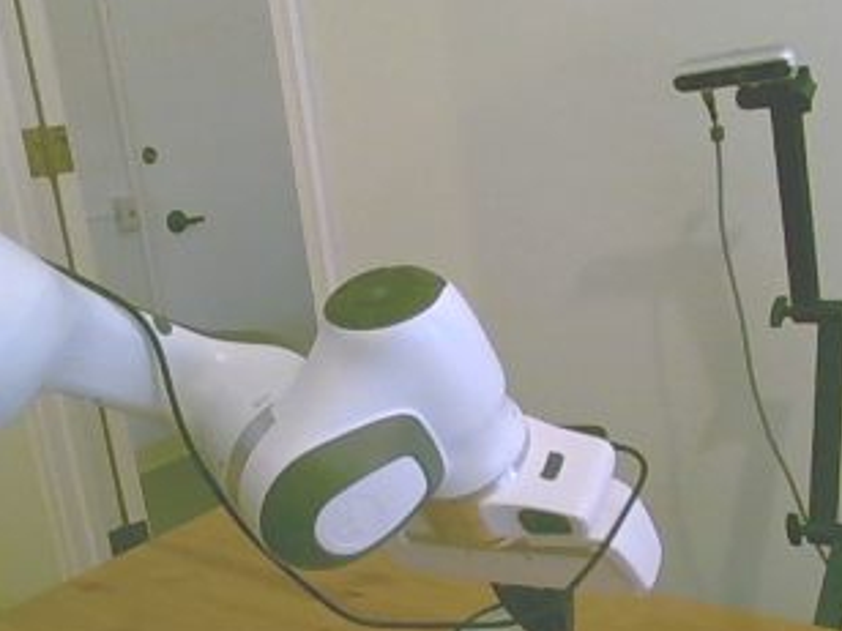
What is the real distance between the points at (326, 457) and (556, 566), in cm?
20.6
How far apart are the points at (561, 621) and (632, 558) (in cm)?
12.4
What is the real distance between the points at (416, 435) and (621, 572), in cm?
18.1
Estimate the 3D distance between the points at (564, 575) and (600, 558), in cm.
3.7
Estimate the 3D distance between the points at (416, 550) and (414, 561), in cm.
1.5
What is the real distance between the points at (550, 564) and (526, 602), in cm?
7.1
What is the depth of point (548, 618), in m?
0.765
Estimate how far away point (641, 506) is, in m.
0.671
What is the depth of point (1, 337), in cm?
46.0
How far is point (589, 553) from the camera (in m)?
0.679
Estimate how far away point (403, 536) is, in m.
0.751
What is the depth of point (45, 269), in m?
0.496
